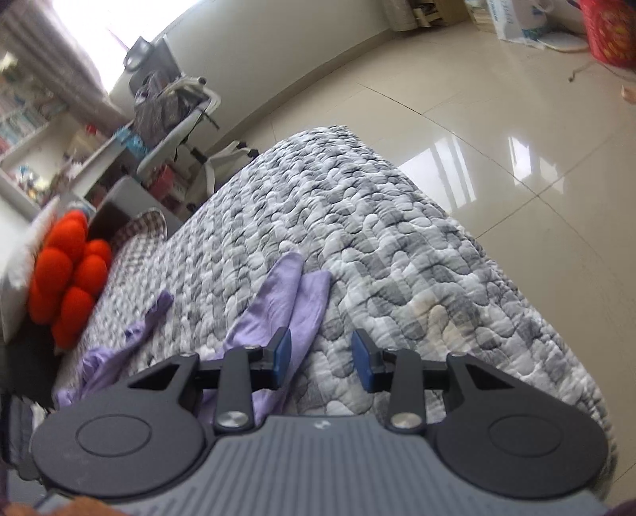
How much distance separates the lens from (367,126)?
1.127 metres

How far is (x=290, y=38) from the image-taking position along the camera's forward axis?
165.4 cm

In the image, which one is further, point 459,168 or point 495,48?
point 495,48

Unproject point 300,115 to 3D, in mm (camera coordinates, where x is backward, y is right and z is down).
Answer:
(-1627, -112, -898)

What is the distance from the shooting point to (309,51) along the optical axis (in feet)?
5.737

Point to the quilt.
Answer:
(378,238)

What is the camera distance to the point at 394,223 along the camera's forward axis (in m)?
0.211

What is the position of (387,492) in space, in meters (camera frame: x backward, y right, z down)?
(-0.036, 0.011, 0.036)

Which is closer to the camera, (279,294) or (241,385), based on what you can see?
(241,385)

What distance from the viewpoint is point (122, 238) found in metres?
0.805

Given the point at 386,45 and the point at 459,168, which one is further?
the point at 386,45

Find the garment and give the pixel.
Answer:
(278, 302)

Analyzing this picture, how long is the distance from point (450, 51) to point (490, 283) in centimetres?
162.3

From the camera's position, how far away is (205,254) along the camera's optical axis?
33.0cm

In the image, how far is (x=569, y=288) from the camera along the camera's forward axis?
0.401m

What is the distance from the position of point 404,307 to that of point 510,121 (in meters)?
0.889

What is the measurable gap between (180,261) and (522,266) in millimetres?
601

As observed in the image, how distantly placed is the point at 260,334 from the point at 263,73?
7.200 feet

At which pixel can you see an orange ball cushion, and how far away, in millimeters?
(68, 278), 603 millimeters

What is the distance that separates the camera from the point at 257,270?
0.825 feet
